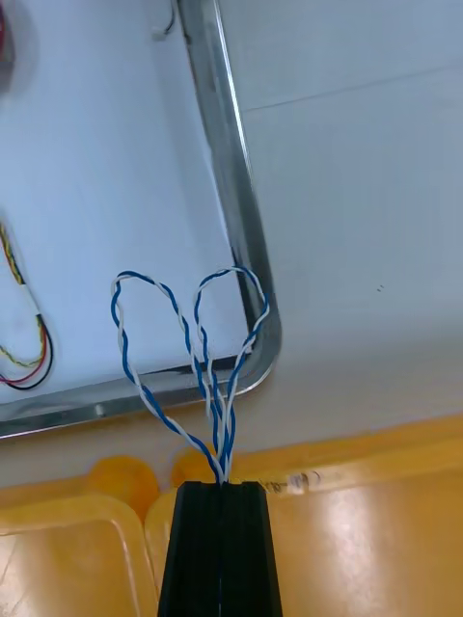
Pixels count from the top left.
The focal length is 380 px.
Input: How far apart are the spot at pixel (68,609) and the spot at pixel (232,253) in real space, point to point?
Output: 244 mm
Input: How long would a straight line from the spot at pixel (95,141) to the spot at pixel (92,190) be?
Output: 34 mm
Input: Work out how far the spot at pixel (136,250) is from the spot at pixel (422,240).
Output: 198 mm
Input: what is distance of the spot at pixel (92,190) to the camera
Output: 264 mm
Input: Need depth of the spot at pixel (206,91) from the camera.
Output: 250 mm
Input: Estimate how far from the lens the spot at pixel (136,250) is.
Output: 265 mm
